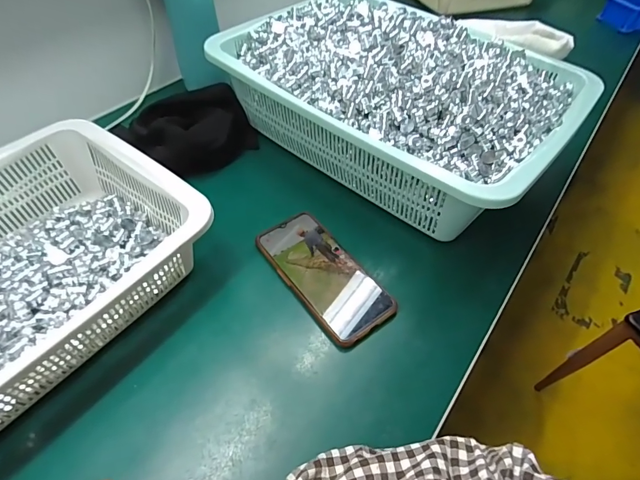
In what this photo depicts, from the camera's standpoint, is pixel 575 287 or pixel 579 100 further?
pixel 575 287

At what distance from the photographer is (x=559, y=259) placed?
1679 mm

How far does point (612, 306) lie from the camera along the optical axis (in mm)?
1458

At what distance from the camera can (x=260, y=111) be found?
0.53 metres

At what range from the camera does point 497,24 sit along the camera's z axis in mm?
851

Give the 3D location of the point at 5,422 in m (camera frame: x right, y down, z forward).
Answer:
(-0.251, 0.145, 0.308)

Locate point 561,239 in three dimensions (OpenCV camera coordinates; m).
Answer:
(1.147, -0.002, 1.775)

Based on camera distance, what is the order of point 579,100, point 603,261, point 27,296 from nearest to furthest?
point 27,296, point 579,100, point 603,261

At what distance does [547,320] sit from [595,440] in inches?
15.10

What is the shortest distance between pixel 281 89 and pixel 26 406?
1.281 ft

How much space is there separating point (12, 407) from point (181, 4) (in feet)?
1.79

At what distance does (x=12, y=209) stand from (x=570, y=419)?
4.631ft

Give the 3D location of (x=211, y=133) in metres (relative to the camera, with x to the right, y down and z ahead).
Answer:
(-0.139, -0.137, 0.498)

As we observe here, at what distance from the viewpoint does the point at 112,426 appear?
0.32m

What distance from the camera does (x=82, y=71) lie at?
698mm

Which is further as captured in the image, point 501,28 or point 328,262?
point 501,28

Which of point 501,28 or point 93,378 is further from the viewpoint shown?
point 501,28

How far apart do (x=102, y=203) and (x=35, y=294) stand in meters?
0.13

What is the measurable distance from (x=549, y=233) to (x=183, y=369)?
73.86 inches

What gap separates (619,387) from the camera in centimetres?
109.8

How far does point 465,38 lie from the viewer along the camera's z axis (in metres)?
0.53

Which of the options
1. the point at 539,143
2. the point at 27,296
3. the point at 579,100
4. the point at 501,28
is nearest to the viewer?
the point at 27,296

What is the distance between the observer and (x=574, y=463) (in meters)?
1.08
